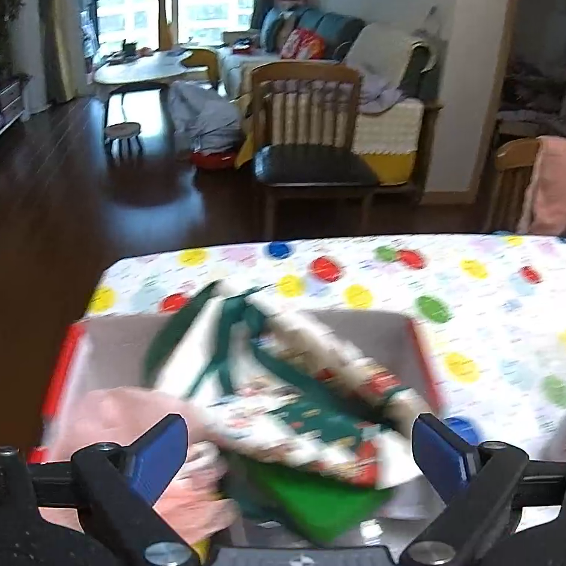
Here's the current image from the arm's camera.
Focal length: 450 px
Width of the Christmas-print cloth bag please. 9.7 cm
